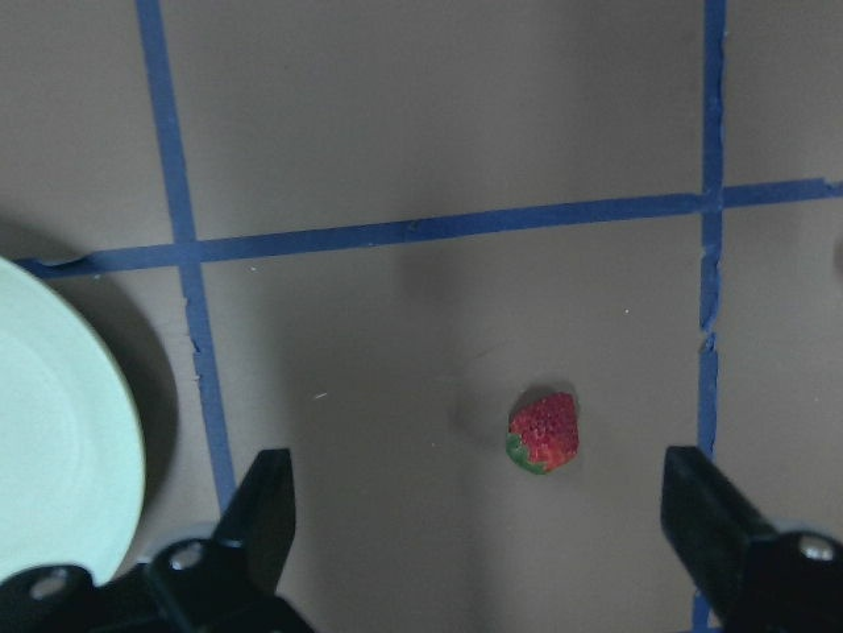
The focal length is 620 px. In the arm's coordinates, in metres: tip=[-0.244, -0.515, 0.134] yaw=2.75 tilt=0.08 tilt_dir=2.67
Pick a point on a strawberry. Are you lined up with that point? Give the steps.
Strawberry: at (543, 441)
Going straight down, the gripper lands at: (439, 338)
Error right in the picture ≈ 0.043 m
Error up in the picture ≈ -0.042 m
Picture right, in the arm's axes = (cos(yaw), sin(yaw)) = (cos(2.75), sin(2.75)) = (-0.924, 0.382)
Picture up, in the arm's axes = (-sin(yaw), cos(yaw)) = (-0.382, -0.924)
Move = error right · picture right + error up · picture up = 0.043 · (-0.924, 0.382) + (-0.042) · (-0.382, -0.924) = (-0.024, 0.055) m
Target = tip + move = (-0.244, -0.515) + (-0.024, 0.055) = (-0.268, -0.460) m
Length of the move = √((-0.024)² + 0.055²) = 0.060 m
Lined up (within 0.02 m)? 0.060 ≥ 0.02, so no
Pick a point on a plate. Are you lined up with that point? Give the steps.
Plate: at (71, 445)
Going straight down, the gripper lands at: (439, 338)
Error right in the picture ≈ -0.169 m
Error up in the picture ≈ -0.043 m
Picture right, in the arm's axes = (cos(yaw), sin(yaw)) = (cos(2.75), sin(2.75)) = (-0.924, 0.382)
Picture up, in the arm's axes = (-sin(yaw), cos(yaw)) = (-0.382, -0.924)
Move = error right · picture right + error up · picture up = -0.169 · (-0.924, 0.382) + (-0.043) · (-0.382, -0.924) = (0.173, -0.025) m
Target = tip + move = (-0.244, -0.515) + (0.173, -0.025) = (-0.071, -0.540) m
Length of the move = √(0.173² + (-0.025)²) = 0.175 m
Lined up (within 0.02 m)? 0.175 ≥ 0.02, so no
